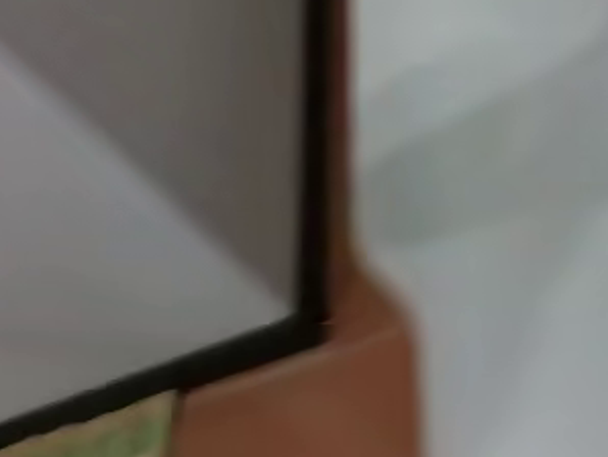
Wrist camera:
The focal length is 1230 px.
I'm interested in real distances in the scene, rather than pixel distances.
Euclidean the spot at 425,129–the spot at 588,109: 6.5 centimetres
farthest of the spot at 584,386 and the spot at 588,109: the spot at 588,109
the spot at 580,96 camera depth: 42.2 centimetres
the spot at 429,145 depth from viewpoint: 44.9 centimetres
